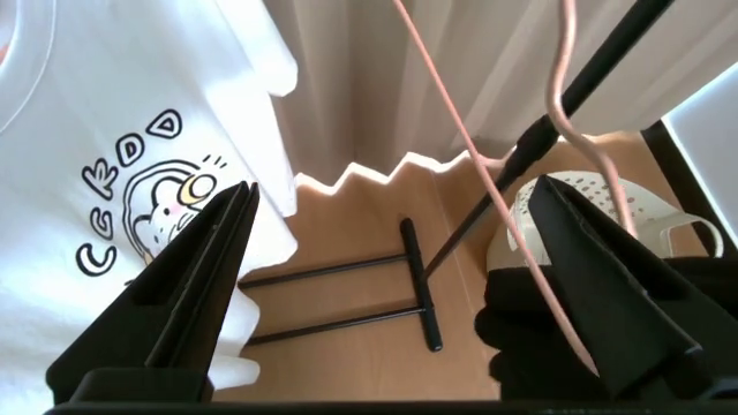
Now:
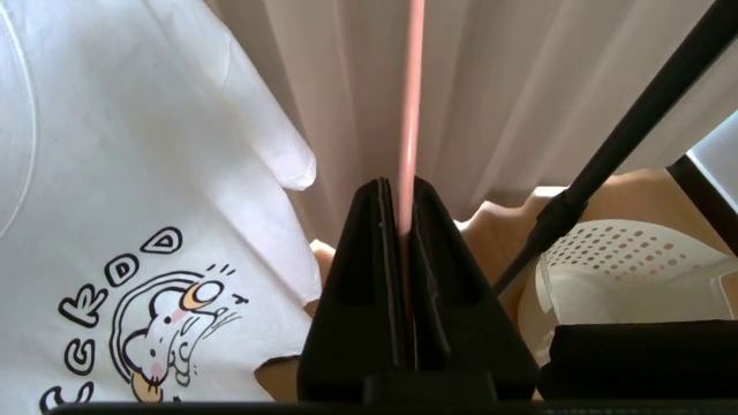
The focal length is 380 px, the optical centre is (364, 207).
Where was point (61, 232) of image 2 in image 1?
[83, 100]
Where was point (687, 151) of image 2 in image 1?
[662, 117]
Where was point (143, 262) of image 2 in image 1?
[148, 144]
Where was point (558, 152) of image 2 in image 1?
[542, 104]
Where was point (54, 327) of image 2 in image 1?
[80, 191]
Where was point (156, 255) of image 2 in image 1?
[159, 138]
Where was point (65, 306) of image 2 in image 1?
[86, 173]
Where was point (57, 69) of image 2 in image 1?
out of view
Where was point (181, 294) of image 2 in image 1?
[179, 186]
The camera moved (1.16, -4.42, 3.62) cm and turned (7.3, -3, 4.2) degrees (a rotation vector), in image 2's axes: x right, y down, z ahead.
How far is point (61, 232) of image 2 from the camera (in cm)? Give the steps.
Match in image 1: (83, 100)
Lens distortion: small
Without the rotation = (83, 100) rotated by (-7.3, 3, -4.2) degrees = (114, 172)
Disparity in y = 172 - 232 = -60 px
Pixels from centre = 172 - 207 = -35 px
Depth = (focal length * move down - pixels from centre * move ahead) / disparity = (380 * (-4.42) - (-35) * 3.62) / (-60) = (-1679.6 - (-126.7)) / (-60) = -1552.9 / (-60) = 25.9 cm
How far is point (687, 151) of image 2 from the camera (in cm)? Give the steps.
Match in image 1: (662, 117)
Lens distortion: small
Without the rotation = (662, 117) rotated by (-7.3, 3, -4.2) degrees = (681, 142)
Disparity in y = 142 - 151 = -9 px, too small to triangulate
Depth ≈ 123.8 cm
